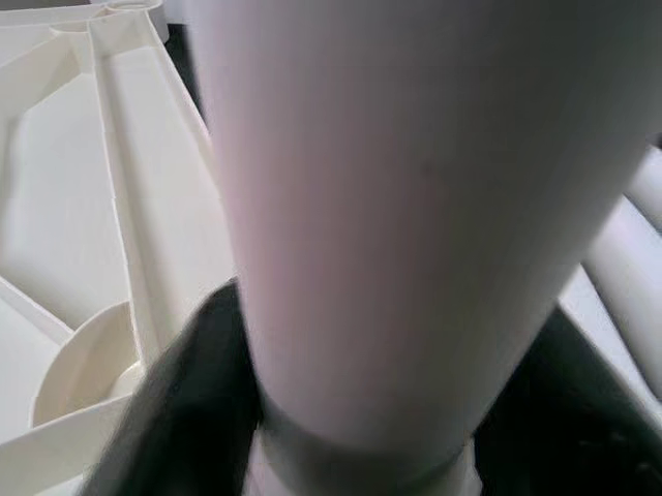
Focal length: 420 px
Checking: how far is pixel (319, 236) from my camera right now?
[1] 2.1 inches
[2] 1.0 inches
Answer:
[1]
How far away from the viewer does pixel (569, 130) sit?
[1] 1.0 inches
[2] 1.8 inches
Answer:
[2]
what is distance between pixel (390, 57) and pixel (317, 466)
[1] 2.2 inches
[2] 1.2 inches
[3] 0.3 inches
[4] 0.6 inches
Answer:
[1]
